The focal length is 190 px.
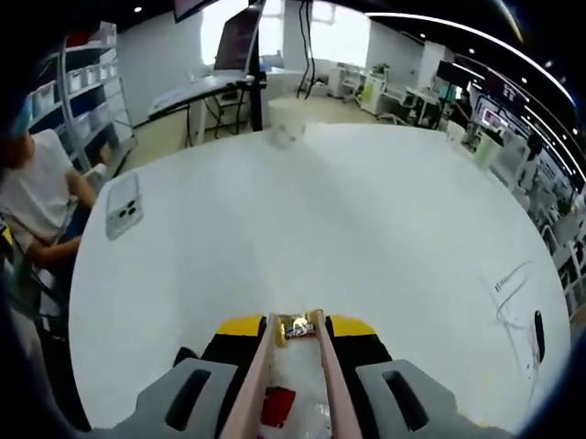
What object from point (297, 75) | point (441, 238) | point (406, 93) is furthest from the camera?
point (406, 93)

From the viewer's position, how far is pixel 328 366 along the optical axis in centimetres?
6.1

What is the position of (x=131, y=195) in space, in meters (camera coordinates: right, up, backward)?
(-0.262, 0.050, -0.223)

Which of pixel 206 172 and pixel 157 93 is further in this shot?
pixel 157 93

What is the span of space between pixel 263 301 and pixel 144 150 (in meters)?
3.072

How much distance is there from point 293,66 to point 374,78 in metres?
1.868

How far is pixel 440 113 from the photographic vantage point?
226.8 cm

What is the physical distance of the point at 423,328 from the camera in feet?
0.459

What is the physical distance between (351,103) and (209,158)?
415.5cm

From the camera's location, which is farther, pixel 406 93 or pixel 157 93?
pixel 157 93

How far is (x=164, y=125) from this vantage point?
259.5 cm

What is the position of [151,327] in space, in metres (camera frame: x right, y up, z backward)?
(-0.138, -0.097, -0.127)

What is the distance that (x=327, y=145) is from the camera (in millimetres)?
343

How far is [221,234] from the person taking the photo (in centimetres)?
20.2

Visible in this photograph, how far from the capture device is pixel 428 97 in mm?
2195

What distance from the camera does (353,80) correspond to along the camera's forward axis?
119.50 inches

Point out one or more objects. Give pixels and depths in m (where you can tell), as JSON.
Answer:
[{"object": "phone", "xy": [124, 208]}, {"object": "seated person", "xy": [37, 197]}, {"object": "white cup", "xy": [286, 123], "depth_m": 0.287}]

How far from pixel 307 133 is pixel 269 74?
5.006 ft
